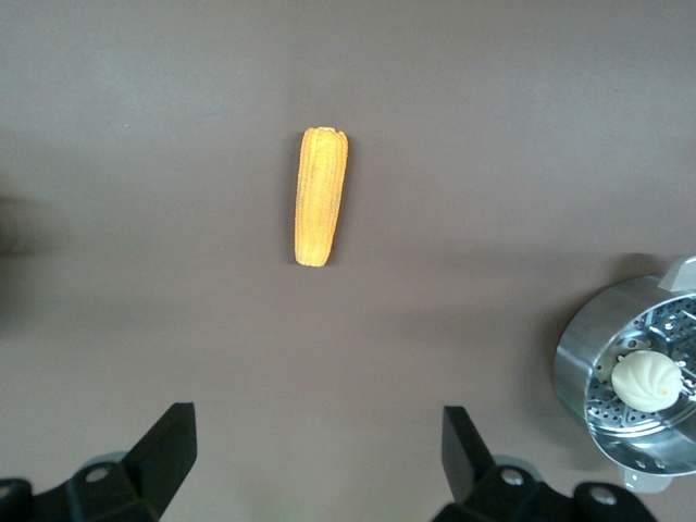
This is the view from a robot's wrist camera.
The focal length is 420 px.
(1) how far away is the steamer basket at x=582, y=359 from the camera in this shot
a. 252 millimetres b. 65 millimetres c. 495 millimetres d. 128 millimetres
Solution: c
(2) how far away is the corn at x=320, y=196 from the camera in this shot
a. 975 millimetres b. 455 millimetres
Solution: b
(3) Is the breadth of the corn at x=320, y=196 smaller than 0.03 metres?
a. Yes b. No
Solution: b
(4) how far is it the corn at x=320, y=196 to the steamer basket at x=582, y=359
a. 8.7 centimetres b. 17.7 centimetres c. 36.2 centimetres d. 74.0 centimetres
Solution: c
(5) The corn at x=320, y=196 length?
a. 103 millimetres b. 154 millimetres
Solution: b
